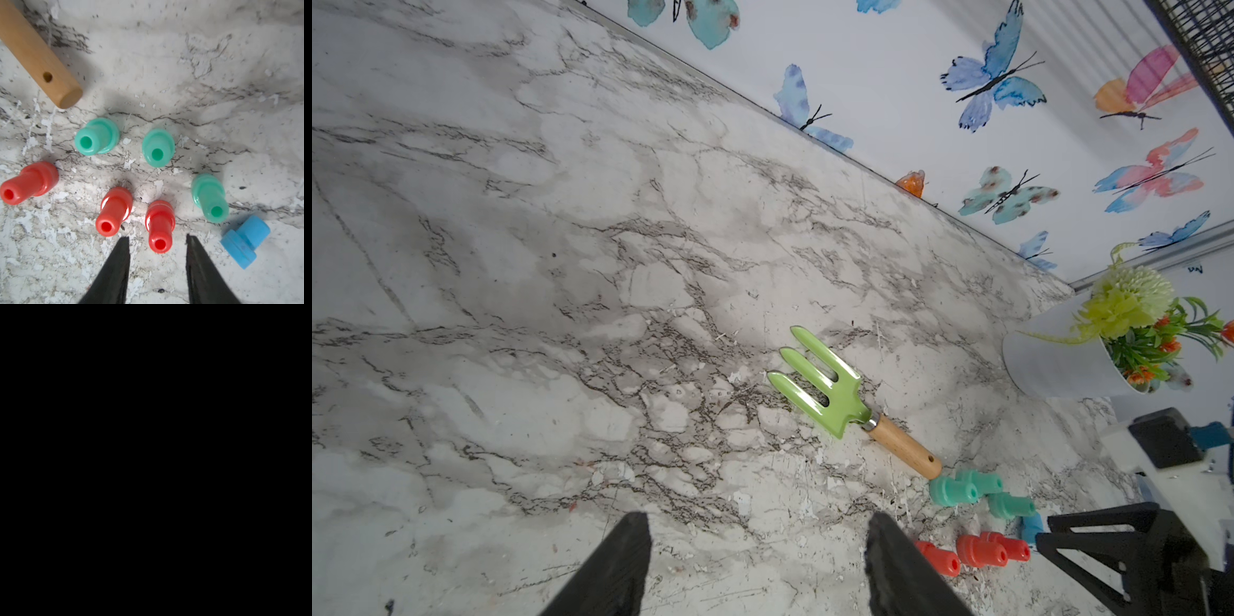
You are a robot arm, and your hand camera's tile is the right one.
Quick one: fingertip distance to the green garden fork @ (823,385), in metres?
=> 0.248
